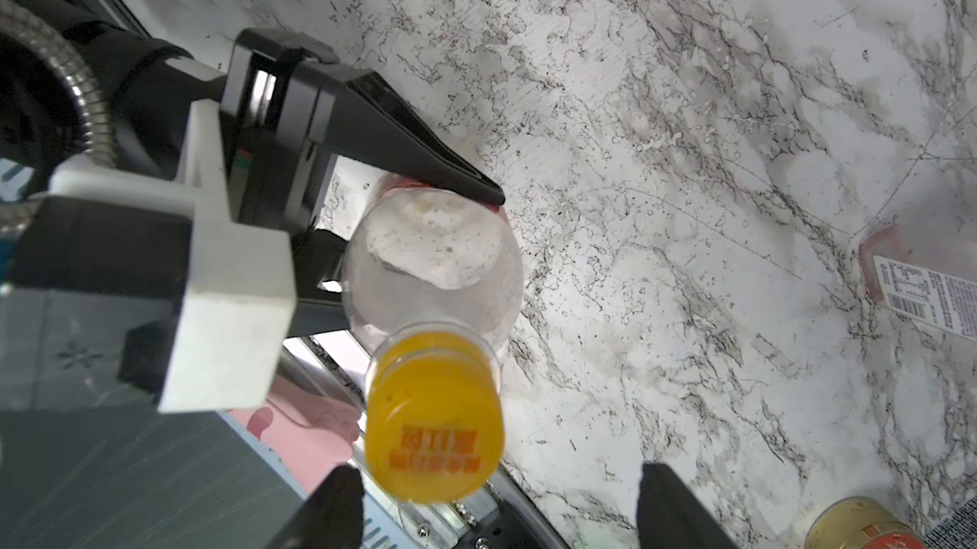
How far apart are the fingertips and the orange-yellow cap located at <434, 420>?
~0.9 inches
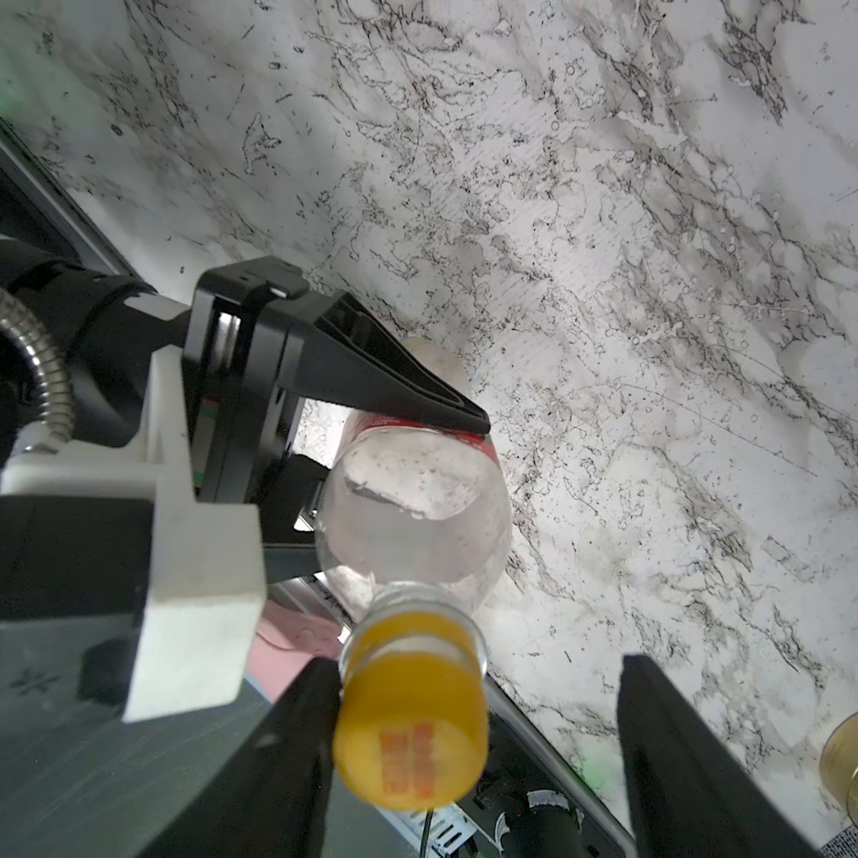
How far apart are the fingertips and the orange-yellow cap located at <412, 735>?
~0.7 inches
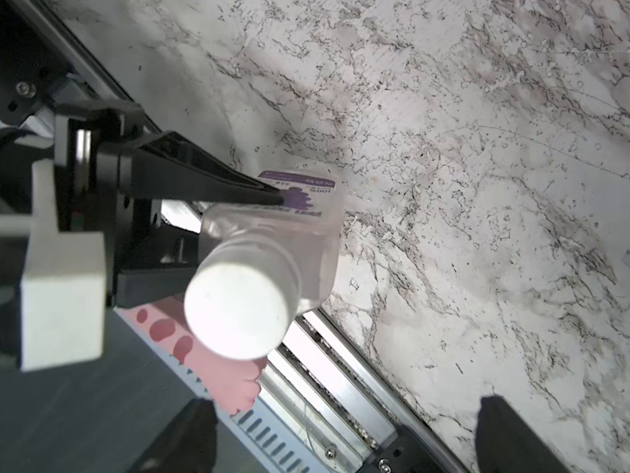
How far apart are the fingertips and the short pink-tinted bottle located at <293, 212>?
~4.8 inches
